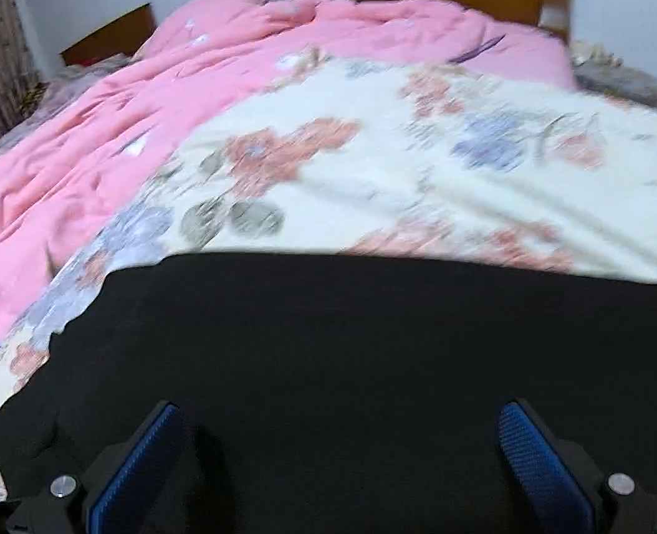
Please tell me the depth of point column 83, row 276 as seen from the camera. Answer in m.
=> about 0.227 metres
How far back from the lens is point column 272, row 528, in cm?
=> about 9.4 centimetres
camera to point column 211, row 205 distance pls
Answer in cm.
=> about 26.5 centimetres
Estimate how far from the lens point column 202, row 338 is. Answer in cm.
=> about 14.8 centimetres
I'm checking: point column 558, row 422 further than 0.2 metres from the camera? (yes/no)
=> no
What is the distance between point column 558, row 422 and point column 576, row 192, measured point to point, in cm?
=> about 17.9 centimetres
